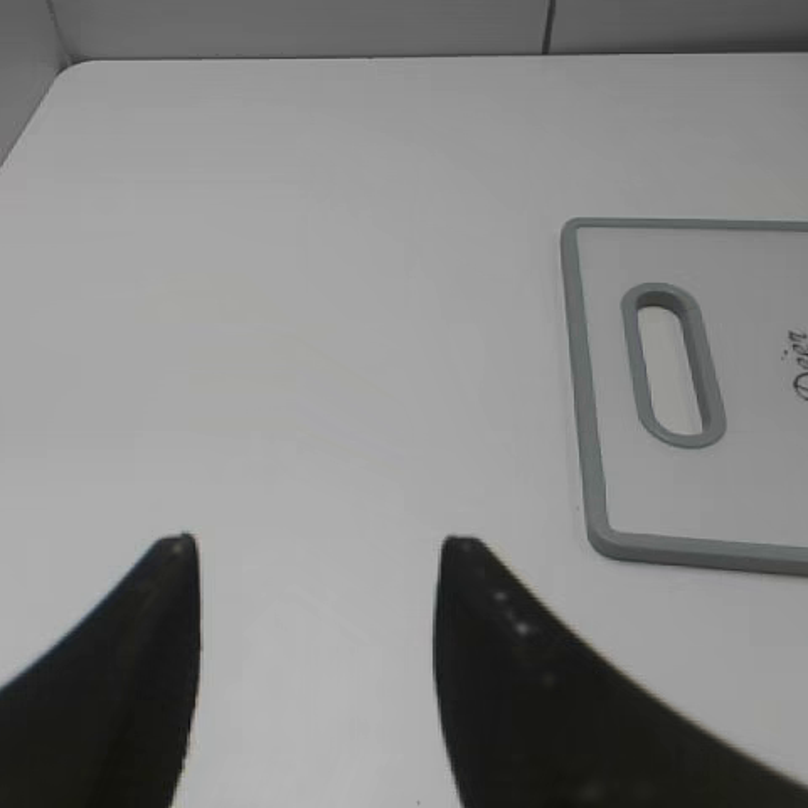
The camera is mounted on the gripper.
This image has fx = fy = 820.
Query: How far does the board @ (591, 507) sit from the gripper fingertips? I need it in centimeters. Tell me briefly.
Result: Distance from the claw tips to the board @ (591, 507) is estimated at 28.3 centimeters.
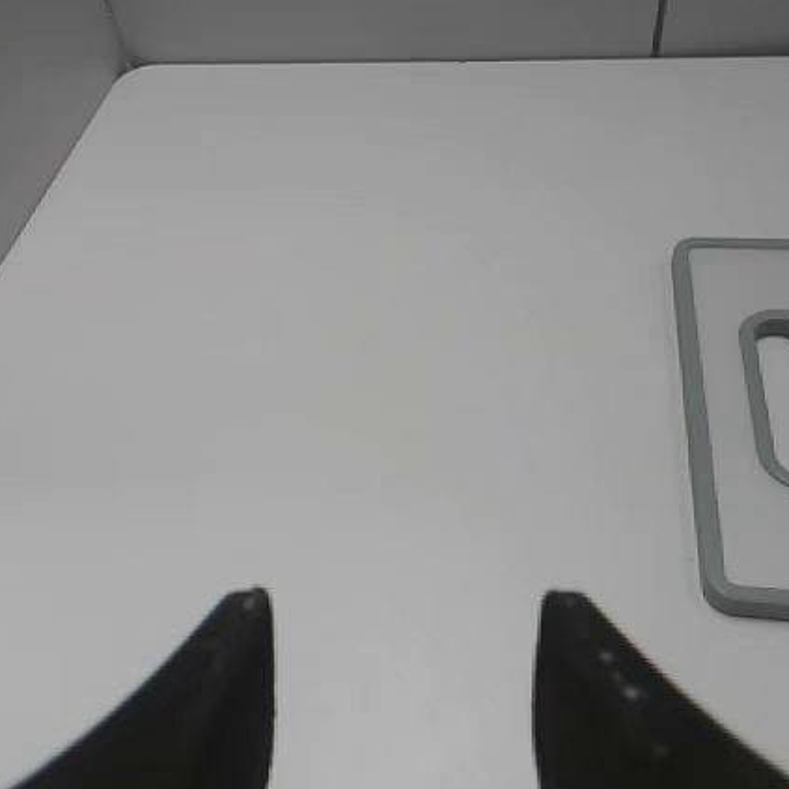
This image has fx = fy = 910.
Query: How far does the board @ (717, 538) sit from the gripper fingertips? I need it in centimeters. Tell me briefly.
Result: Distance from the claw tips to the board @ (717, 538) is estimated at 29.1 centimeters.
